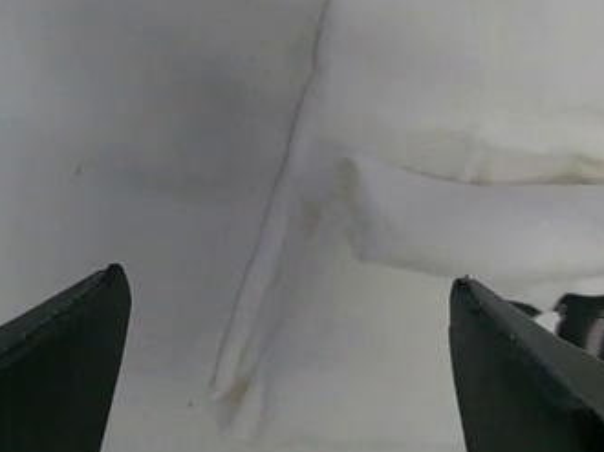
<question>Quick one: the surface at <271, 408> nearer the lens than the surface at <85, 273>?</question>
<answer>Nope</answer>
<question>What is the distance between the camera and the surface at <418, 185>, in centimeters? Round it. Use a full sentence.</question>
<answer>Relative to the camera, the surface at <418, 185> sits at a depth of 27 cm.</answer>
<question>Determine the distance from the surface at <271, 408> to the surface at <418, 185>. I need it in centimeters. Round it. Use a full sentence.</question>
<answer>Between the surface at <271, 408> and the surface at <418, 185>, the distance is 11 cm.</answer>
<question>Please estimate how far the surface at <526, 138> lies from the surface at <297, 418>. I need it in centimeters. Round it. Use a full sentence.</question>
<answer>The surface at <526, 138> and the surface at <297, 418> sit about 15 cm from each other.</answer>
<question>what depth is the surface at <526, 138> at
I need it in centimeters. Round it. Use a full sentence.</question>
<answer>The surface at <526, 138> has a depth from the camera of 29 cm.</answer>
